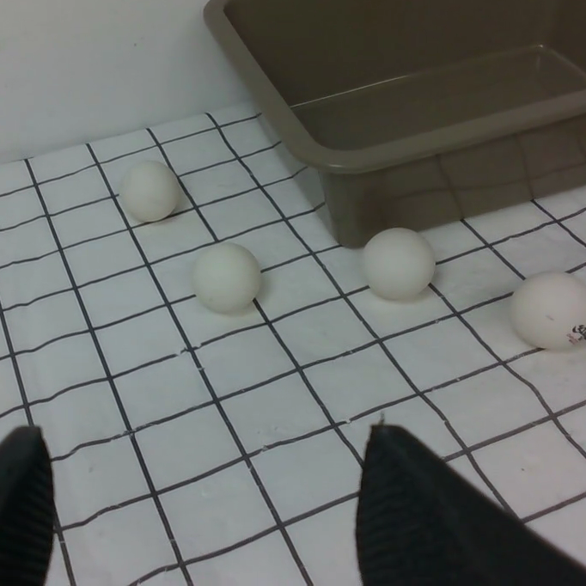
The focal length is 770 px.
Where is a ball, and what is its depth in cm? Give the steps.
Position in the image: (396, 256)
Edge pixels: (392, 228), (404, 299)
Span in pixels = √((404 − 392)² + (299 − 228)²) = 72 px
True span ≈ 4.1 cm
Distance = focal length × true span / span in pixels = 770 × 4.1 / 72 = 43.8 cm
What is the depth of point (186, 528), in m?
0.361
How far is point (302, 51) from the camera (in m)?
0.574
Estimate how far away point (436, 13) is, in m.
0.588
